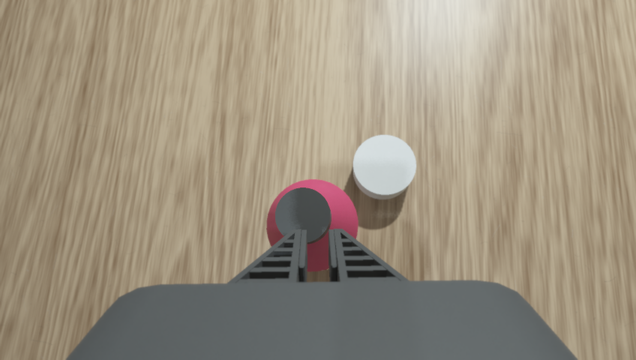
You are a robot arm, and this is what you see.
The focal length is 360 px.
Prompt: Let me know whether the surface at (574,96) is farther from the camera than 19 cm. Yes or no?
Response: Yes.

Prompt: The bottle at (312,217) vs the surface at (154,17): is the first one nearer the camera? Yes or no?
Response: Yes.

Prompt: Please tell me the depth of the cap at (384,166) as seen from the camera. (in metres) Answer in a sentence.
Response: Relative to the camera, the cap at (384,166) sits at a depth of 0.32 m.

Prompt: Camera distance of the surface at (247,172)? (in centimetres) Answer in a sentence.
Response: The distance from the camera to the surface at (247,172) is 36 cm.

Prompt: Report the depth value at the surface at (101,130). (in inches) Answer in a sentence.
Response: The depth of the surface at (101,130) is 15 in.

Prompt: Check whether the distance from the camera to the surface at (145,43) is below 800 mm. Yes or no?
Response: Yes.

